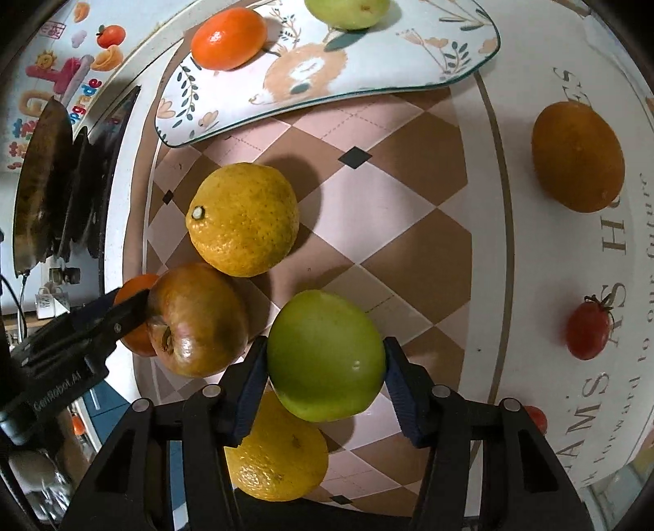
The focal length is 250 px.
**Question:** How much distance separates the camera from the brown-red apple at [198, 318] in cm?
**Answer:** 11

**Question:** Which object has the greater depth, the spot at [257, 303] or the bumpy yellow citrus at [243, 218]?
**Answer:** spot at [257, 303]

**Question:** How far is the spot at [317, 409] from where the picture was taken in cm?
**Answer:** 9

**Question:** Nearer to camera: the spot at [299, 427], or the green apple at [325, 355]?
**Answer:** green apple at [325, 355]

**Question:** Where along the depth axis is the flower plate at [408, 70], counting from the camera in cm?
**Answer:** 10

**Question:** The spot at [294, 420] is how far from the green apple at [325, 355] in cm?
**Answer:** 6

